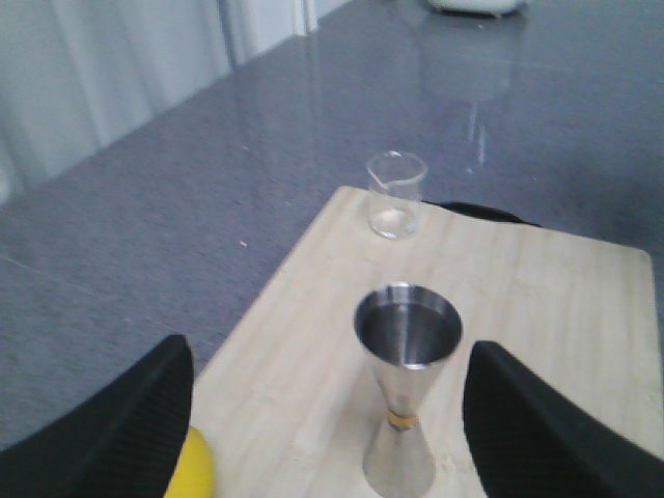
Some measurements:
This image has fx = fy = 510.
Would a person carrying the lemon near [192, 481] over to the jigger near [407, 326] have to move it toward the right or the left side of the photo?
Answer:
right
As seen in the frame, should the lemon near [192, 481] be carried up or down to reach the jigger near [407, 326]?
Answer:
up
